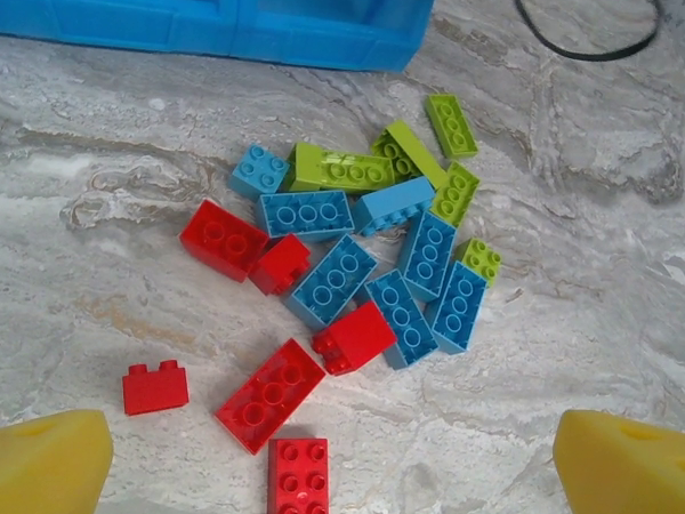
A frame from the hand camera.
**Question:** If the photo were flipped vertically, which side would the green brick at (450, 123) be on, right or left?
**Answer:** right

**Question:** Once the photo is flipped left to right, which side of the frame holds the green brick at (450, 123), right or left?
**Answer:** left

